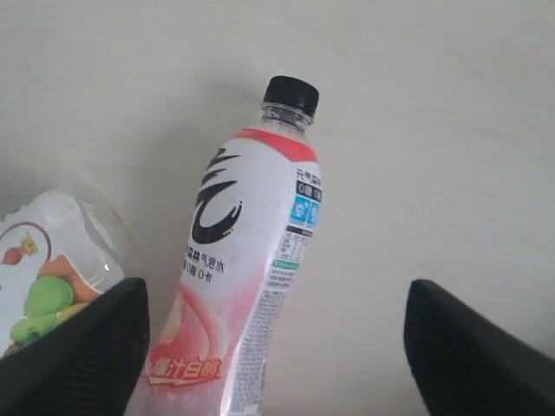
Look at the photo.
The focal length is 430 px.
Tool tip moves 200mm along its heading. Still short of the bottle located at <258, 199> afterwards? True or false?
False
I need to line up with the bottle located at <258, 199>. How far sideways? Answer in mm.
Left: 9mm
